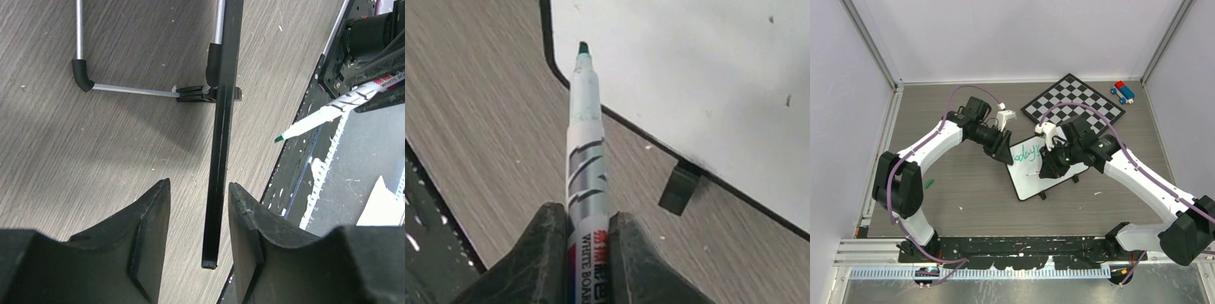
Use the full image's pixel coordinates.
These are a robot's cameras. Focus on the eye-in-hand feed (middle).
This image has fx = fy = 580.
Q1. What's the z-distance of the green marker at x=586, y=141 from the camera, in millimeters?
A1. It's about 144mm away.

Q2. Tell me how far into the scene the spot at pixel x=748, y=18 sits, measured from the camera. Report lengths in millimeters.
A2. Its depth is about 182mm.

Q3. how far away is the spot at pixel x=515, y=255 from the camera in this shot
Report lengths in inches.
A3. Maybe 4.3in.

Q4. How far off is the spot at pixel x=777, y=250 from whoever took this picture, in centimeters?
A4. 29.2cm.

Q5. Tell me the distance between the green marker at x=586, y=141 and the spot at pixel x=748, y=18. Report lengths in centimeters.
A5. Around 7.4cm.

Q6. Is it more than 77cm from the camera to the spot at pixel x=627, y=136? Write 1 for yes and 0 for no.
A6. 0

